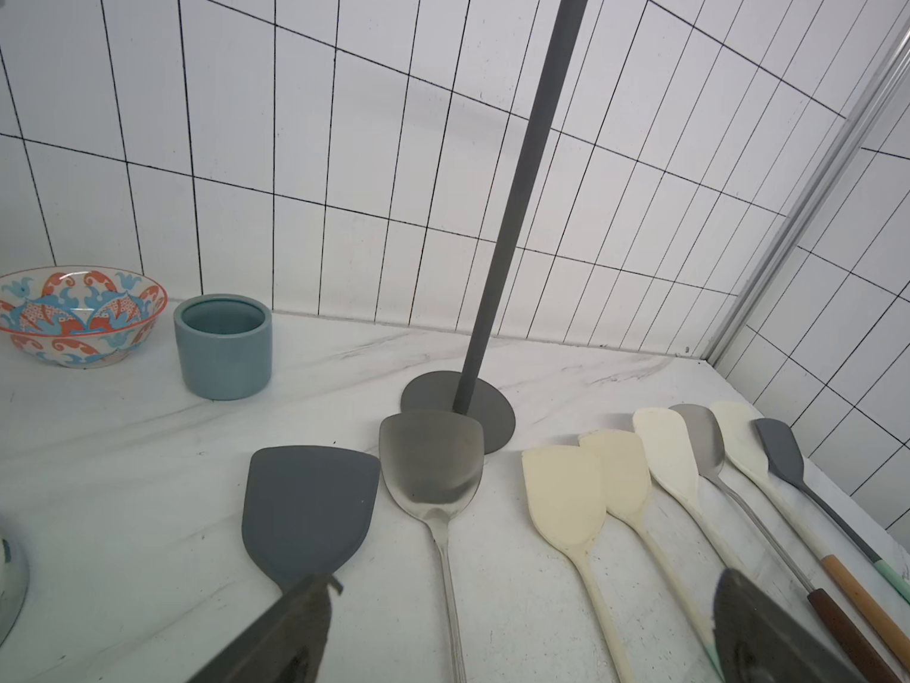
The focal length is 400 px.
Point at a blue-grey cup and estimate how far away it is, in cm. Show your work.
Location: (205, 317)
Edge pixels: (221, 294), (224, 400)
Span in pixels = sqrt((224 - 221)**2 + (400 - 294)**2) = 106 px
True span ~ 9.6 cm
Depth = focal length * true span / span in pixels = 400 * 9.6 / 106 = 36.2 cm
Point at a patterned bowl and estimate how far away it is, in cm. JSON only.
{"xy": [75, 317], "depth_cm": 37.9}
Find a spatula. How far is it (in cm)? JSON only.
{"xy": [559, 468], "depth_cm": 39.7}
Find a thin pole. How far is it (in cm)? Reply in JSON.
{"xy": [512, 225], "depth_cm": 35.9}
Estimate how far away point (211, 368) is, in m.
0.36
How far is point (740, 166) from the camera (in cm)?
65.8
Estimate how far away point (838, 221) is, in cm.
69.1
